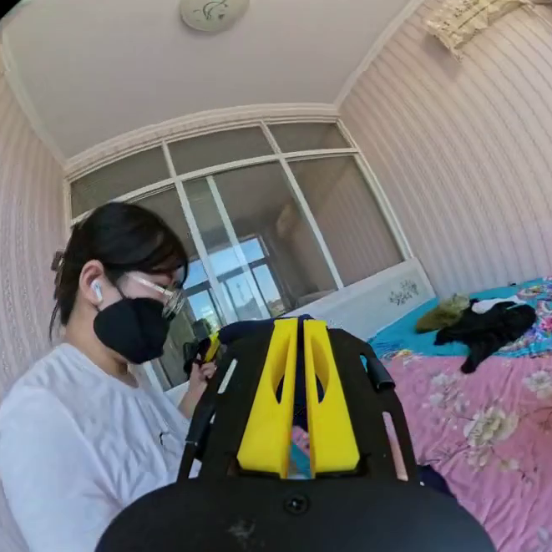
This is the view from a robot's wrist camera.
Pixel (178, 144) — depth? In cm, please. Its depth is about 188.4 cm.
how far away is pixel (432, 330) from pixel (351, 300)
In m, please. About 0.672 m, straight-line.
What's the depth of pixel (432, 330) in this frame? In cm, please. 128.7 cm from the camera.
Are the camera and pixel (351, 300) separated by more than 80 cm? yes
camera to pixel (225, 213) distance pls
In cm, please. That's 186.0 cm.
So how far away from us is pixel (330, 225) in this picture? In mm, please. Somewhere near 2234 mm.
